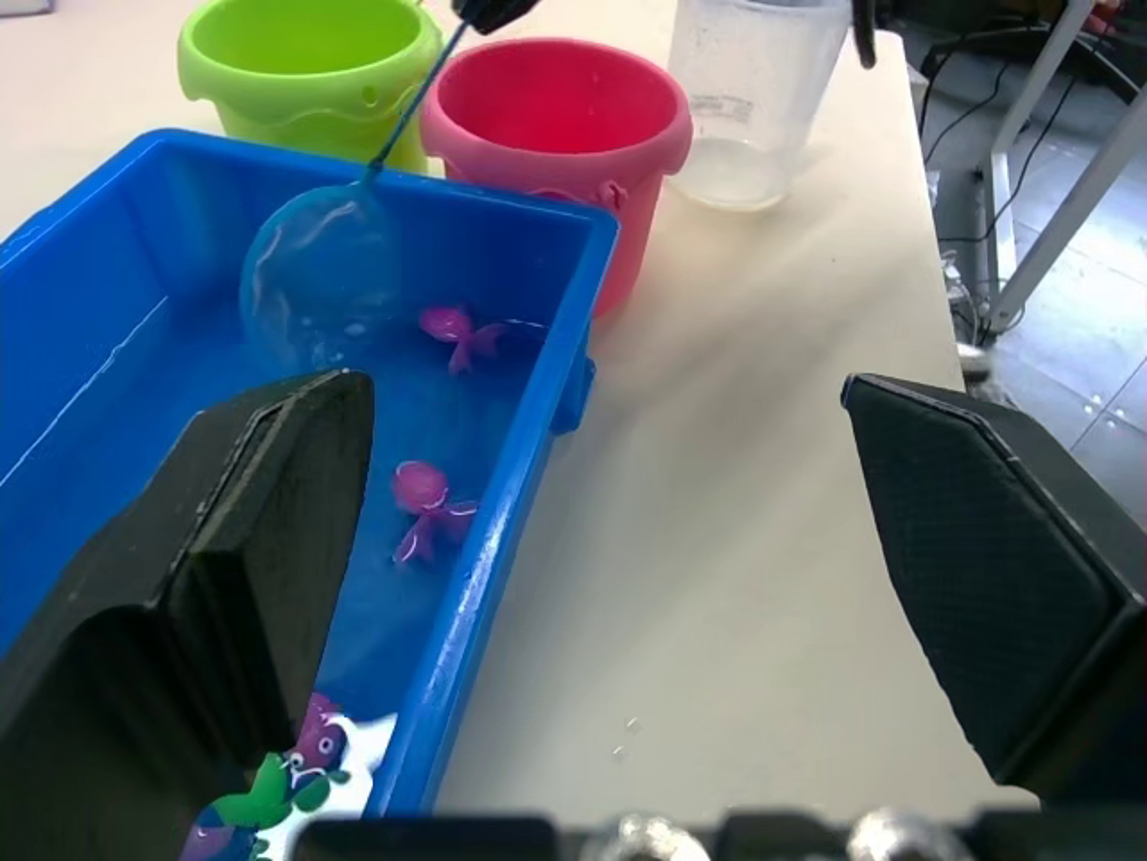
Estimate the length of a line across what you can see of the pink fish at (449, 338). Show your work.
True size ≈ 3.4 cm
Opposite edges: (421, 329), (496, 354)
Size in pixels = √((496 - 421)² + (354 - 329)²) = 79 px
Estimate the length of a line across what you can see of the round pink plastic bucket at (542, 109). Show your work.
True size ≈ 11.2 cm
Opposite edges: (478, 49), (653, 214)
Size in pixels = √((653 - 478)² + (214 - 49)²) = 241 px
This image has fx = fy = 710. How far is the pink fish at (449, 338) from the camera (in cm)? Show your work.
Distance from the camera = focal length · true size / size in pixels = 710 · 3.4 / 79 = 30.6 cm
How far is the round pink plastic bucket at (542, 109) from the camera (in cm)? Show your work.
Distance from the camera = focal length · true size / size in pixels = 710 · 11.2 / 241 = 33.0 cm
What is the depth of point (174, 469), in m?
0.06
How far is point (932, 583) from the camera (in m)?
0.08
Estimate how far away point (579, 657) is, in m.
0.23
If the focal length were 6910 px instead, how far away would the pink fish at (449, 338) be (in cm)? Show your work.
Distance from the camera = focal length · true size / size in pixels = 6910 · 3.4 / 79 = 297.4 cm
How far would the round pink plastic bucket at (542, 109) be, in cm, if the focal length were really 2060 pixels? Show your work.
Distance from the camera = focal length · true size / size in pixels = 2060 · 11.2 / 241 = 95.7 cm
